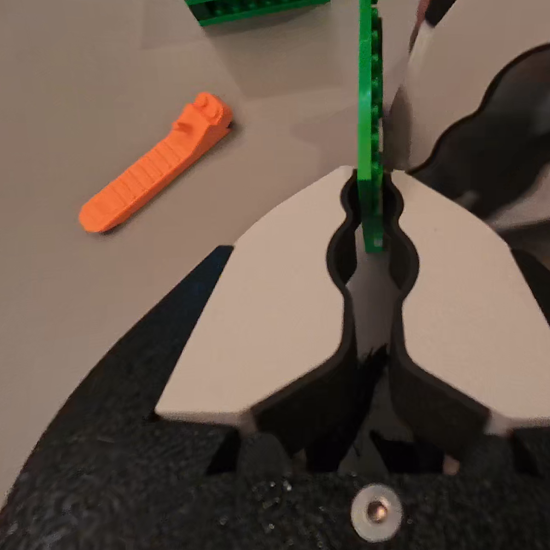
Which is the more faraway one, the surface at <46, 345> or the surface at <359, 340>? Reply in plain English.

The surface at <46, 345> sits farther back.

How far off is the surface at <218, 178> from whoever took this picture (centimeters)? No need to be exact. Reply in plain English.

The depth is 19 centimetres.

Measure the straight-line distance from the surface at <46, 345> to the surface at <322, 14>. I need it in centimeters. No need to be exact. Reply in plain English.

Approximately 18 centimetres.

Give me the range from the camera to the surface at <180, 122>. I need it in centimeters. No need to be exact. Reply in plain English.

Roughly 18 centimetres.

